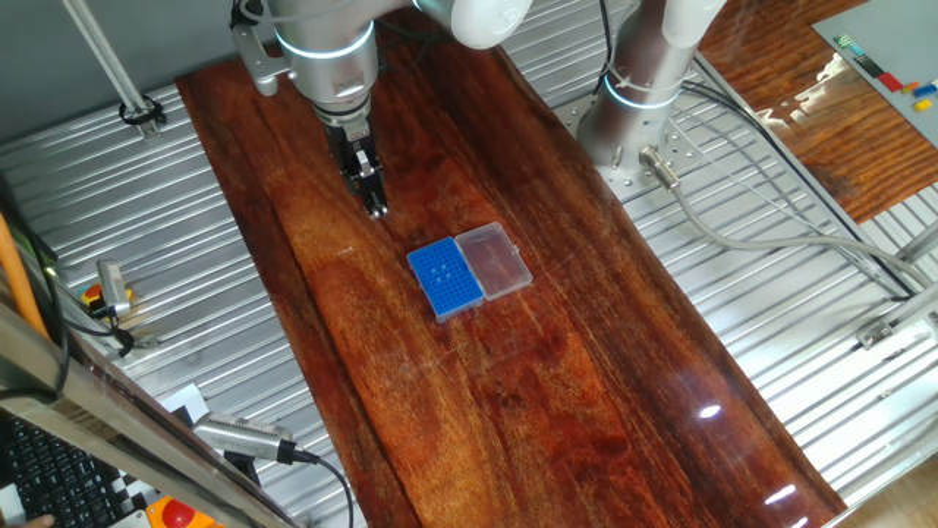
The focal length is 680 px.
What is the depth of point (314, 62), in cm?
69.7
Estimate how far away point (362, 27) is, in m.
0.68
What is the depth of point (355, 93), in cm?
73.9
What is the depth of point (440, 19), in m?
0.64
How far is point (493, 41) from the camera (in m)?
0.66
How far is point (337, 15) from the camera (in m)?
0.64
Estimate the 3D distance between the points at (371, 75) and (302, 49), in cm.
9.3
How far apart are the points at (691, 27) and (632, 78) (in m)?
0.13
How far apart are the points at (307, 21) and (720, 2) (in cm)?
58.5
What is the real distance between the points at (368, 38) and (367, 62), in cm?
2.4
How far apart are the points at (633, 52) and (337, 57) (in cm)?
50.0
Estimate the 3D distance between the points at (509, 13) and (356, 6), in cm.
14.7
